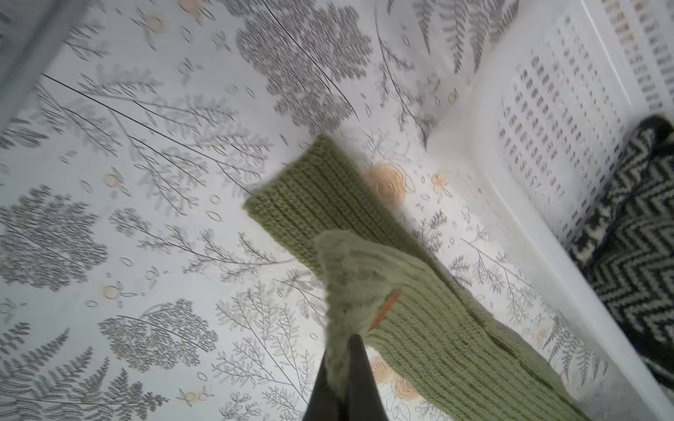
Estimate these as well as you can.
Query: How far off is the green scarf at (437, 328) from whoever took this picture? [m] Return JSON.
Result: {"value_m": 0.230}
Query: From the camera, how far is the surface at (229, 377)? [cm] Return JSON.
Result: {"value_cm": 19.3}
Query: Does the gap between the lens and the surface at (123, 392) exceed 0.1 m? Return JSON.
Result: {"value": true}
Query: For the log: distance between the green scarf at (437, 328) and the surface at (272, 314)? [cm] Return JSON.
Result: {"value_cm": 15.6}
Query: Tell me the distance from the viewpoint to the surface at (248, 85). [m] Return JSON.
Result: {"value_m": 0.165}
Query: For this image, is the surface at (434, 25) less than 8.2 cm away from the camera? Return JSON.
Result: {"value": false}
